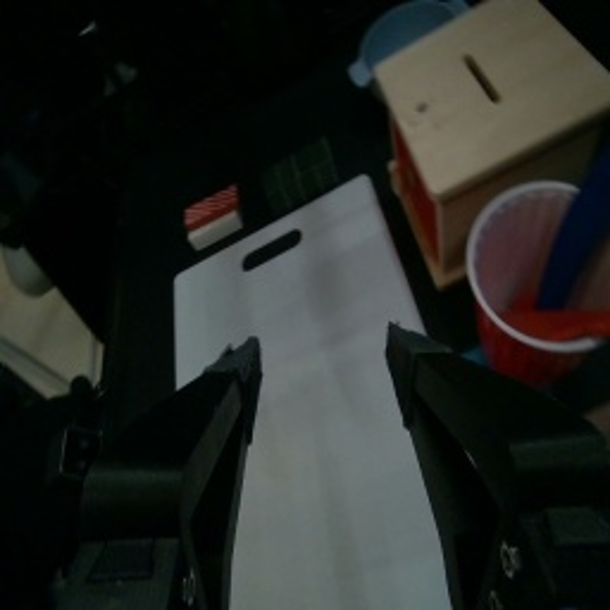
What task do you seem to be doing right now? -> My open gripper is held over a tabletop with several objects on it, but the exact task isn't clear.
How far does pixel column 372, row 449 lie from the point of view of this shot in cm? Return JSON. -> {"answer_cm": 33.2}
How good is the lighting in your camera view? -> Very dim, with dark shadows
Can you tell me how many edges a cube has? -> Twelve edges
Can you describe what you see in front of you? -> A white board with a slot-shaped handle hole lies on a dark surface beneath my open black gripper. To the right are a wooden box with a slot in its top, a blue container behind it, and a red and white cup with blue and red things inside. Near the top of the board are a small red and white block and a dark green patterned item.
